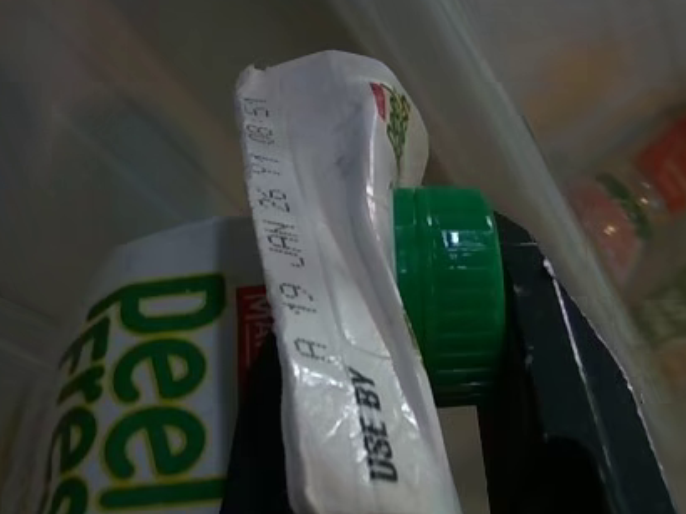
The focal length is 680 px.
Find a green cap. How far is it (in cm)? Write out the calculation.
Location: (449, 267)
Edge pixels: (443, 188), (459, 403)
Size in the image = √((459 - 443)² + (403 - 188)²) = 216 px
Physical size ≈ 2.6 cm
Depth = focal length · physical size / size in the image = 680 · 2.6 / 216 = 8.2 cm
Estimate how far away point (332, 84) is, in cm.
9.3
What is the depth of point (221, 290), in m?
0.090
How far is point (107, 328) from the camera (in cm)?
8.8
